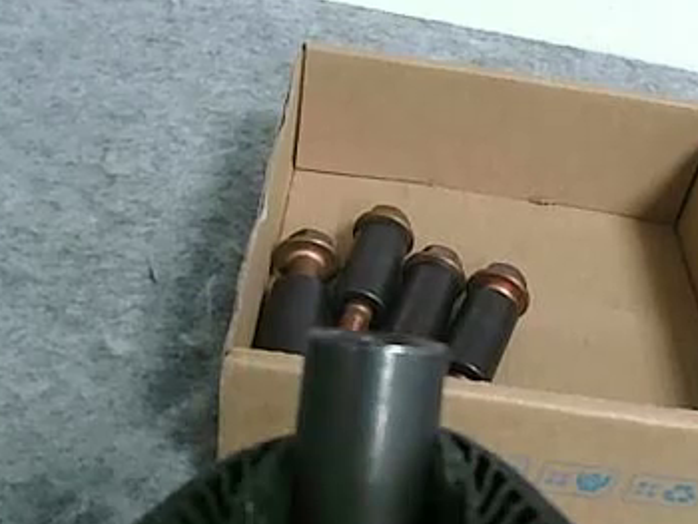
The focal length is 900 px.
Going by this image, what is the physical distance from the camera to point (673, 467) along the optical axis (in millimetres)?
205

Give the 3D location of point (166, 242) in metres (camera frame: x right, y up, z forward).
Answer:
(-0.059, 0.006, 0.297)

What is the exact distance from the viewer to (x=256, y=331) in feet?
0.83

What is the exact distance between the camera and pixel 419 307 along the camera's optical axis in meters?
0.26

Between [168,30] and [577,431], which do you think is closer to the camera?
[577,431]

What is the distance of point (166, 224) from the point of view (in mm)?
304

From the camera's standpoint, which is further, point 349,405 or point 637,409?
point 637,409

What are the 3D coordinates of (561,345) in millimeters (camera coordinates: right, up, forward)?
(68, -27, 282)

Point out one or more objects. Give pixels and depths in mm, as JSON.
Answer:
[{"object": "cardboard box", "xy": [515, 439], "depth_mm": 200}]

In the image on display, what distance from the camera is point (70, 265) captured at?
283 millimetres

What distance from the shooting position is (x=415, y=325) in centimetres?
25.9

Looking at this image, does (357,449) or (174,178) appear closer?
(357,449)

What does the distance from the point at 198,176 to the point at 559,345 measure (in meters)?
0.14

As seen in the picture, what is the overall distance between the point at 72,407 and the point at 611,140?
201 mm

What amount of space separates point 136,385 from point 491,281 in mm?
108

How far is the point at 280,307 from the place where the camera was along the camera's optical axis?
0.841 ft

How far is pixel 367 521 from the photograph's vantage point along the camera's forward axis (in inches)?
4.59

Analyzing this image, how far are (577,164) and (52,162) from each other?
186 millimetres
